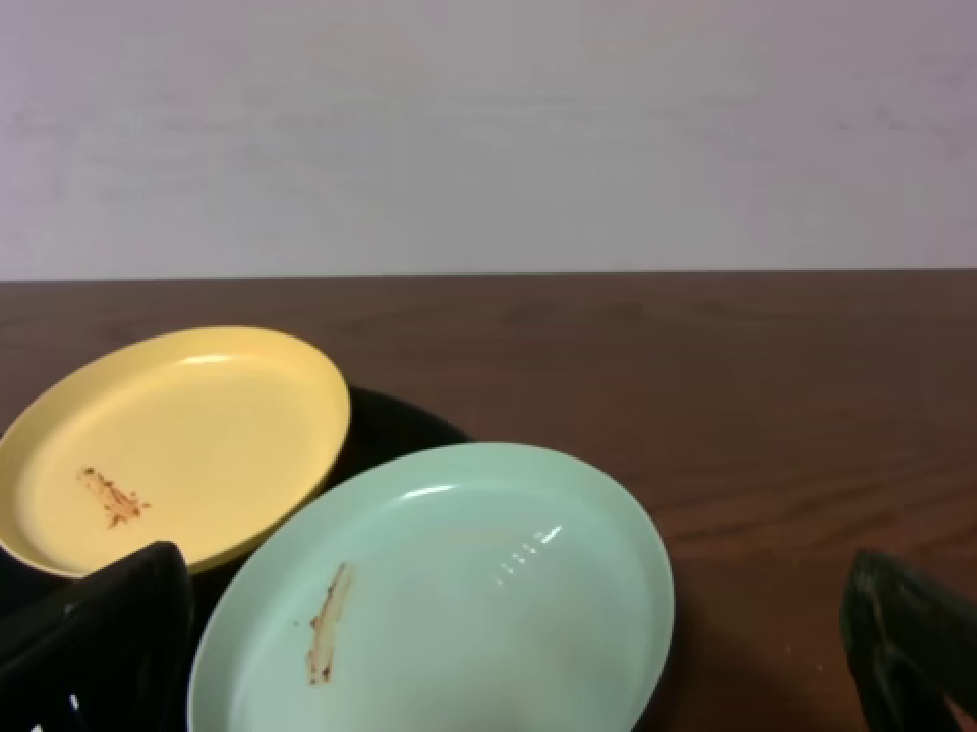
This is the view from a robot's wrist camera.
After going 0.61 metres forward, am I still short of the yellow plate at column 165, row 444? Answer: no
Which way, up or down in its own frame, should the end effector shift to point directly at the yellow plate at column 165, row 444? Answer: down
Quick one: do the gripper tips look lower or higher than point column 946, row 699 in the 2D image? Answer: higher
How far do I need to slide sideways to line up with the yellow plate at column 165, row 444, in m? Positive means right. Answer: -0.205
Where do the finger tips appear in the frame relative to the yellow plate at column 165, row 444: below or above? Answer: below
